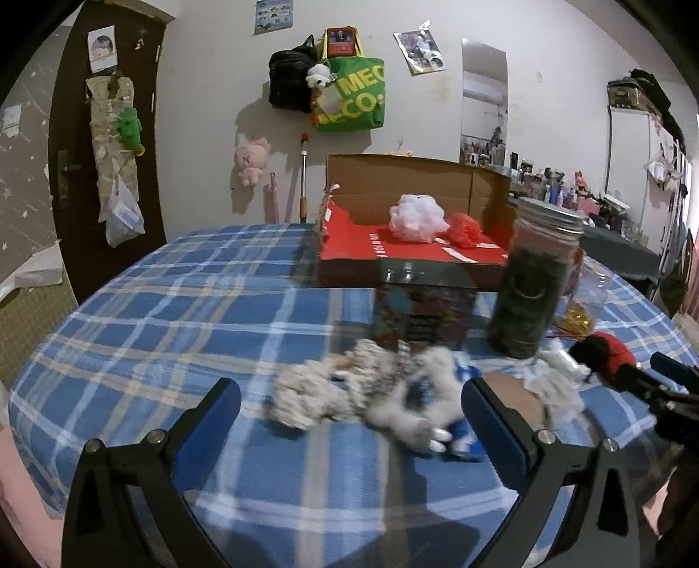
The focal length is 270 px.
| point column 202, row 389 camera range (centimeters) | 15.8 |
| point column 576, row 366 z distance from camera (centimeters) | 15.3 |
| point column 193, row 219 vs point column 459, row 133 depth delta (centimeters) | 21.9 |
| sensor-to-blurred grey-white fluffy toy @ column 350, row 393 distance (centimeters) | 14.9 |
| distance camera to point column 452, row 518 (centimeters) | 9.2 |
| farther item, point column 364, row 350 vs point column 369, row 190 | point column 369, row 190 |
